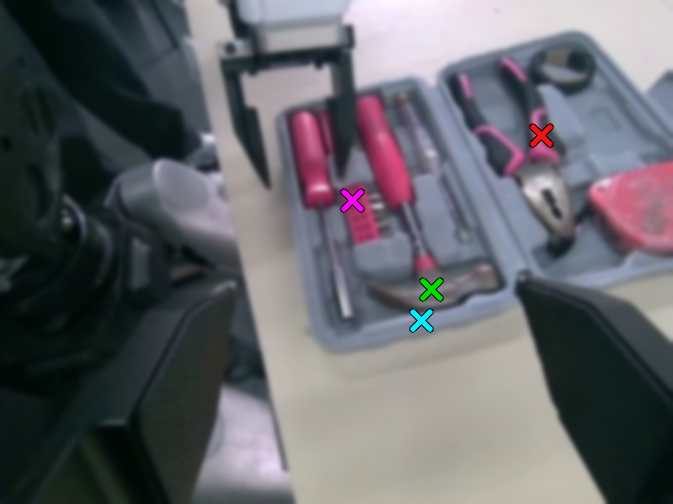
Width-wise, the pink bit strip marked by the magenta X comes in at 1.8 centimetres.
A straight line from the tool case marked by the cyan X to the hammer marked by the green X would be 2.2 centimetres long.
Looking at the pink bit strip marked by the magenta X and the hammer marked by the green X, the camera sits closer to the hammer.
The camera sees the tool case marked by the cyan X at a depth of 22.9 centimetres.
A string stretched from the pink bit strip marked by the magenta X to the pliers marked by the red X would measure 13.4 centimetres.
